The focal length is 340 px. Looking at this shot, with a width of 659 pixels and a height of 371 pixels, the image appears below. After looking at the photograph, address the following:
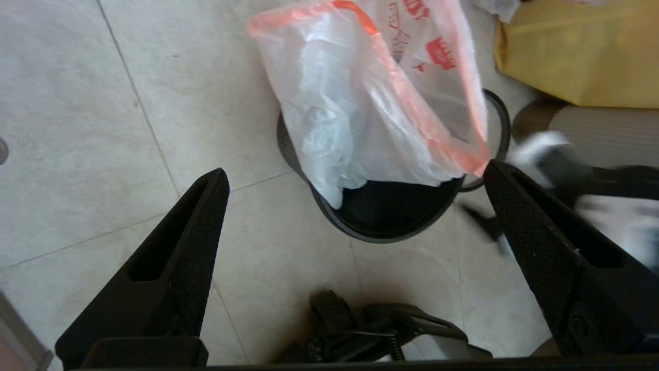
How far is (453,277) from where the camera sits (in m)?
0.95

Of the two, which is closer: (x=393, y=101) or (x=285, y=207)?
(x=393, y=101)

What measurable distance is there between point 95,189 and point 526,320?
1320 mm

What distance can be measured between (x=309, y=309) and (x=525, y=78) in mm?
737

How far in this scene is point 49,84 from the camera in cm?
48.8

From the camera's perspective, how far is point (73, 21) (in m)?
0.48

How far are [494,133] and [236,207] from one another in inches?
26.42

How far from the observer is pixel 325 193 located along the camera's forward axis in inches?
15.98

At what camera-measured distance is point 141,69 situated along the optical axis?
52.9 centimetres

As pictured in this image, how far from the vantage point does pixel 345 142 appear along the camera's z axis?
395 millimetres

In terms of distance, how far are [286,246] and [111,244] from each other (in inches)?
12.67

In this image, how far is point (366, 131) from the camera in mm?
377

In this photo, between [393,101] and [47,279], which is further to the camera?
[47,279]

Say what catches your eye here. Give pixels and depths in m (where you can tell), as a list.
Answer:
- bag [371, 114]: 0.353 m
- bin [381, 232]: 0.484 m
- hoop [507, 128]

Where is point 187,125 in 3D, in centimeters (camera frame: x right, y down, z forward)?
(-24.5, -11.3, 58.0)

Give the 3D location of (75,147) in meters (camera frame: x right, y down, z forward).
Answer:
(-0.400, -0.069, 0.526)

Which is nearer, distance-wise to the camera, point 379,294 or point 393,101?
point 393,101

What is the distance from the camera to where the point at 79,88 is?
1.654ft
